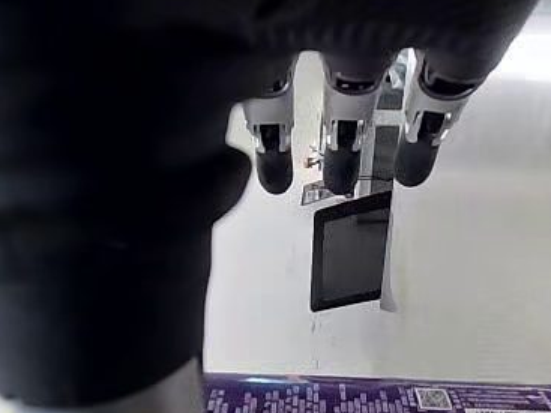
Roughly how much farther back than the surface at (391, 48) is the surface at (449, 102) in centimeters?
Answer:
The gap is 5.6 centimeters.
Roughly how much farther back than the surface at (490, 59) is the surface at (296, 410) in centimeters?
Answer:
The gap is 5.3 centimeters.
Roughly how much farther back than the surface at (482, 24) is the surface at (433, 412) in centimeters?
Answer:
The gap is 7.5 centimeters.
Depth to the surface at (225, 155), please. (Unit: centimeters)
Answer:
The camera is 6.0 centimeters from the surface at (225, 155).
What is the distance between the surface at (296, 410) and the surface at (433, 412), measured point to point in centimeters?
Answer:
Estimated: 4.9 centimeters.
